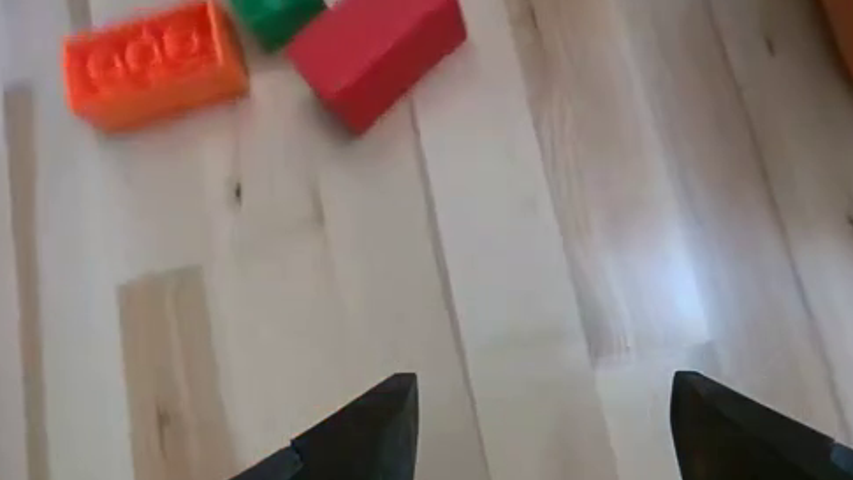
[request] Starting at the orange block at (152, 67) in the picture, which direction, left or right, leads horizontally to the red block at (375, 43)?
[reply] Right.
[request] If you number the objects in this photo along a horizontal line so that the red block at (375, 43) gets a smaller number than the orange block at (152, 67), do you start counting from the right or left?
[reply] Right.
